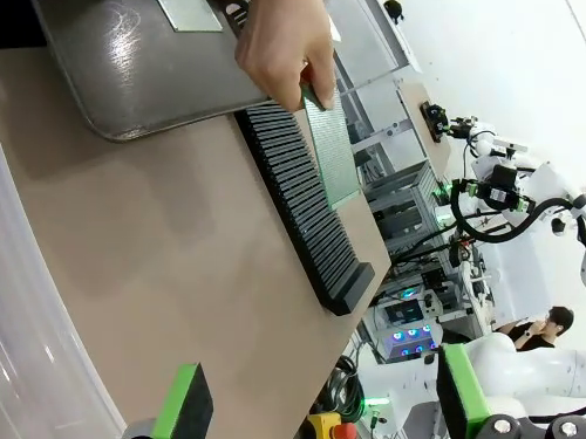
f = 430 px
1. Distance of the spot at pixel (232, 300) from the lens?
550 mm.
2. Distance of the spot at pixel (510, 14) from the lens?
3385 mm.
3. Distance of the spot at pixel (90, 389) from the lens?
251 mm.
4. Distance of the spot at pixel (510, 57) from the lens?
3534 mm.
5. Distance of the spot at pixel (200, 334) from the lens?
481 mm.
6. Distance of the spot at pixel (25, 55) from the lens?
376 mm.
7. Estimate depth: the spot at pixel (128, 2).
460 mm.
